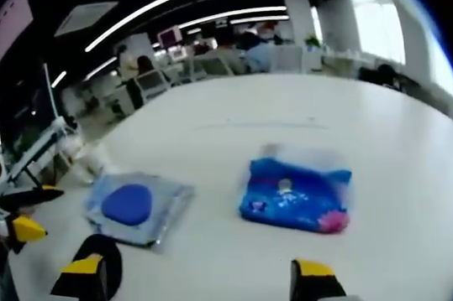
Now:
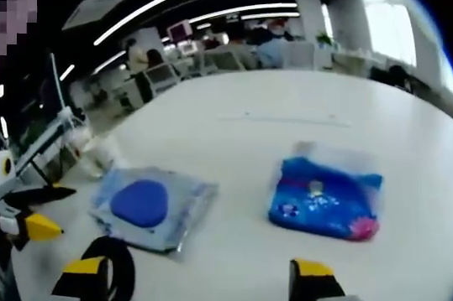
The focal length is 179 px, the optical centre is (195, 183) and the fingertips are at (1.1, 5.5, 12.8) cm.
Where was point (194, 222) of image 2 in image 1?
[173, 220]
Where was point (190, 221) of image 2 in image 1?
[169, 218]
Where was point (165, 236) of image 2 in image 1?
[148, 231]
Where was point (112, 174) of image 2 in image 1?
[102, 180]
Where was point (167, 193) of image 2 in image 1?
[152, 195]
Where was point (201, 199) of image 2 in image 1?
[179, 199]
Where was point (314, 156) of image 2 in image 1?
[282, 156]
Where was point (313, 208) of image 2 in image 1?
[283, 204]
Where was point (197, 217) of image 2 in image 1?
[176, 215]
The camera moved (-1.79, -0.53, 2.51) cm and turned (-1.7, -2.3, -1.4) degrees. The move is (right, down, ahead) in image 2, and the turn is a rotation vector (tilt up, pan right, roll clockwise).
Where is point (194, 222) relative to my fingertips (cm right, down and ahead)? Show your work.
In image 1: (173, 220)
Lens distortion: small
Corrected for the turn = (173, 220) rotated by (1.7, 2.3, 1.4) degrees = (180, 214)
Shift in x = 180 - 194 = -14 px
Pixels from centre = 180 - 195 = -15 px
Depth = (focal length * move right - pixels from centre * move ahead) / shift = (179 * (-1.79) - (-15) * 2.51) / (-14) = (-320.41 - (-37.65)) / (-14) = -282.76 / (-14) = 20.2 cm
Right of the camera = (x - centre x) * depth / focal length = (194 - 195) * 20.2 / 179 = -0.1 cm
Down from the camera = (y - centre y) * depth / focal length = (222 - 183) * 20.2 / 179 = 4.4 cm
Offset = (right, down, depth) - fingertips = (-0.1, 4.4, 20.2) - (1.1, 5.5, 12.8) = (-1.2, -1.1, 7.4) cm
Would closing now pinch that exact spot? no
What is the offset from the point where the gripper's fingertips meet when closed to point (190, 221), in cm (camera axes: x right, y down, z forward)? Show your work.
In image 1: (169, 218)
Lens distortion: small
Corrected for the turn = (169, 218) rotated by (1.7, 2.3, 1.4) degrees = (176, 212)
Shift in x = 176 - 190 = -14 px
Pixels from centre = 176 - 195 = -19 px
Depth = (focal length * move right - pixels from centre * move ahead) / shift = (179 * (-1.79) - (-19) * 2.51) / (-14) = (-320.41 - (-47.69)) / (-14) = -272.72 / (-14) = 19.5 cm
Right of the camera = (x - centre x) * depth / focal length = (190 - 195) * 19.5 / 179 = -0.5 cm
Down from the camera = (y - centre y) * depth / focal length = (221 - 183) * 19.5 / 179 = 4.1 cm
Offset = (right, down, depth) - fingertips = (-0.5, 4.1, 19.5) - (1.1, 5.5, 12.8) = (-1.6, -1.4, 6.7) cm
Would closing now pinch that exact spot? no
